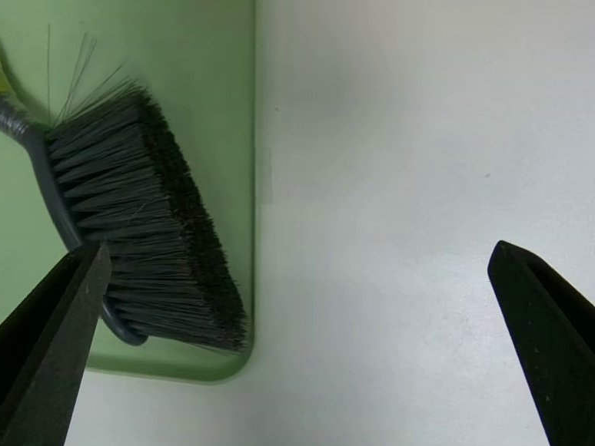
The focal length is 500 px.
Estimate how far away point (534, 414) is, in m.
0.285
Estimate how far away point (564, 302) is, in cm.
10.3
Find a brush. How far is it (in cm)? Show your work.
Pixel: (118, 190)
Opposite edges: (41, 194), (163, 116)
Apparent size = √((163 - 41)² + (194 - 116)²) = 145 px
Actual size ≈ 7.9 cm
Distance from the camera = focal length · actual size / apparent size = 500 · 7.9 / 145 = 27.2 cm
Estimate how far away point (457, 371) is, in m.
0.288
